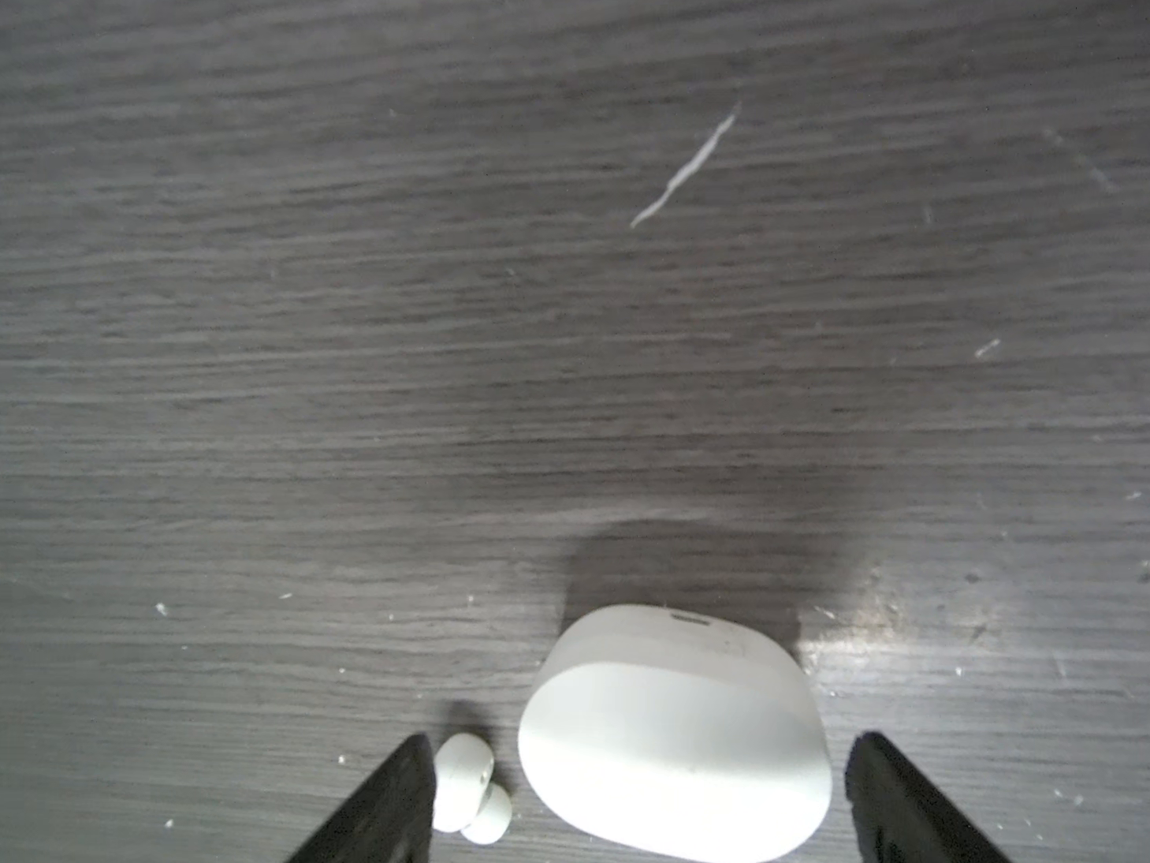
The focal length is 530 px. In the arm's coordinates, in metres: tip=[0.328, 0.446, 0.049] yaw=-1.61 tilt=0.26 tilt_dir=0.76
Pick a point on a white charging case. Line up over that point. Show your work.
White charging case: pixel (672, 743)
Where the gripper would land: (643, 746)
Gap right in the image ≈ 0.005 m
Gap up in the image ≈ 0.001 m
Image right, in the arm's axes = (cos(yaw), sin(yaw)) = (cos(-1.61), sin(-1.61)) = (-0.039, -0.999)
Image up, in the arm's axes = (-sin(yaw), cos(yaw)) = (0.999, -0.039)
Move = gap right * image right + gap up * image up = 0.005 * (-0.039, -0.999) + 0.001 * (0.999, -0.039) = (0.001, -0.005) m
Target = tip + move = (0.328, 0.446) + (0.001, -0.005) = (0.329, 0.441) m
Distance to move = sqrt(0.001^2 + (-0.005)^2) = 0.005 m
Lined up before the move (within 0.02 m)? 0.005 < 0.02, so yes
